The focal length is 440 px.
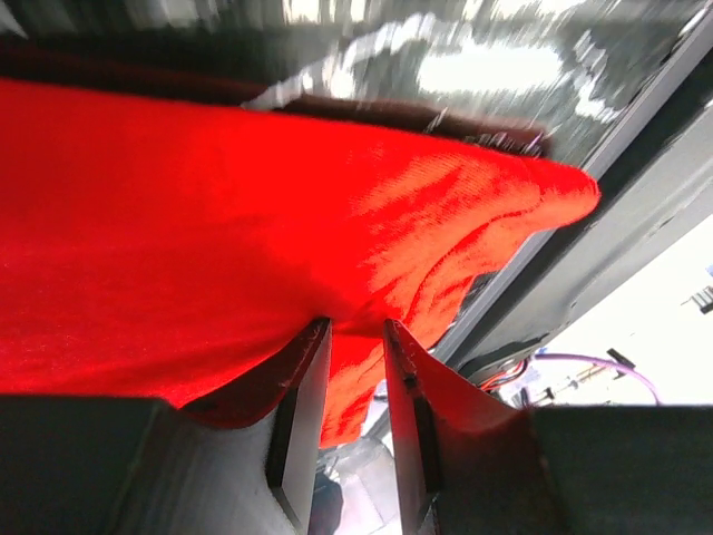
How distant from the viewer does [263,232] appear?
3.87 inches

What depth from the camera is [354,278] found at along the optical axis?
126mm

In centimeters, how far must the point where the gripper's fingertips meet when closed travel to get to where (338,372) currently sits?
3.0

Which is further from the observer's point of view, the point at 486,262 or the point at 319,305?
the point at 486,262

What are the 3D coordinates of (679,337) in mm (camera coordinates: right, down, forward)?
(1317, 269, 1763)

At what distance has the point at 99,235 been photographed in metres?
0.082

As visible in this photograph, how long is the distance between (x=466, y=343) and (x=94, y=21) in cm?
27.4

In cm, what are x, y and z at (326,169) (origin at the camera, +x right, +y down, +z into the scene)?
(-0.6, -2.1, 9.0)

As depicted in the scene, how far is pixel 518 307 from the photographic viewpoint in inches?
9.87

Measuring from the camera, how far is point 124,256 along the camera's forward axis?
0.089 meters

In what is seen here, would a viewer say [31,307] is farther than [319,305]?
No

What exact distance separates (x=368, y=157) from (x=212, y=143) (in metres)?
0.032

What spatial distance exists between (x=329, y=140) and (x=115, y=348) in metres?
0.078

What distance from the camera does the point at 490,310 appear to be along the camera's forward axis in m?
0.261

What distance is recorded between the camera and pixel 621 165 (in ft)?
0.551

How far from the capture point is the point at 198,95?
0.070m

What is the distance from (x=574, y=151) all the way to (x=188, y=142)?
0.111 metres

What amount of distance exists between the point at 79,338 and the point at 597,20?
135mm

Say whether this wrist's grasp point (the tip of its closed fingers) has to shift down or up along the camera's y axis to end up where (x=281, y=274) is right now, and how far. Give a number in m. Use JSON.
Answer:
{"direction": "up", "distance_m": 0.018}

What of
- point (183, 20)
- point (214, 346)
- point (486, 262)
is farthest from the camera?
point (486, 262)

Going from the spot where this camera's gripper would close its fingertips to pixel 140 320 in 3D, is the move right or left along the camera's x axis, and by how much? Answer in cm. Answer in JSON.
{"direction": "left", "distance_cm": 5.2}

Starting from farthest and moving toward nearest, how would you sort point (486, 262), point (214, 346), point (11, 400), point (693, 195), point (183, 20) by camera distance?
point (693, 195) > point (486, 262) > point (214, 346) > point (183, 20) > point (11, 400)

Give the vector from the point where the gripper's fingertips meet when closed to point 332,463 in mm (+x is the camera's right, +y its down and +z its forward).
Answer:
(-25, 180, 302)

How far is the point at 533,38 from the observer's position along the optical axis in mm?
85

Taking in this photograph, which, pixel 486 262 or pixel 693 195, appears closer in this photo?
pixel 486 262

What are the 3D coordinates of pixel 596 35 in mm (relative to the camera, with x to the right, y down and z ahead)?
(51, -51, 92)
